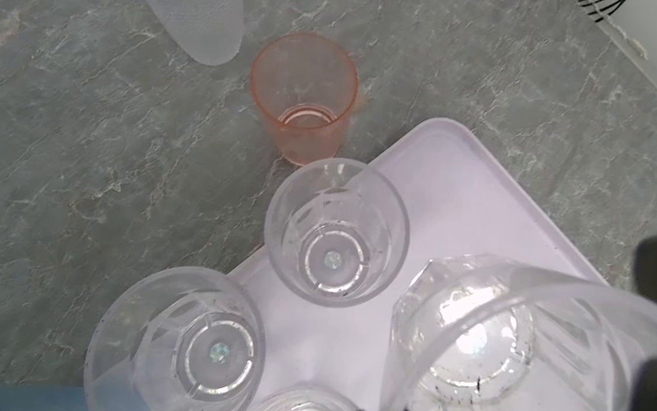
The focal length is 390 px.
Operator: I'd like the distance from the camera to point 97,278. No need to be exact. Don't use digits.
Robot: thirty-one centimetres
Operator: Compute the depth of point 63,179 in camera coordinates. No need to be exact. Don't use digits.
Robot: thirty-four centimetres
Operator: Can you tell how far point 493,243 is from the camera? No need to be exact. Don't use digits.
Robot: thirty-two centimetres
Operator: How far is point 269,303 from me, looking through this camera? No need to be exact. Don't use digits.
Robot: thirty centimetres
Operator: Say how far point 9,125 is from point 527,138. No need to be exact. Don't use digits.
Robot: forty-four centimetres
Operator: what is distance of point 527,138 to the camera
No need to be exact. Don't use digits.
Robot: thirty-five centimetres
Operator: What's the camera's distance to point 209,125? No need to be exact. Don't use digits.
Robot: thirty-five centimetres
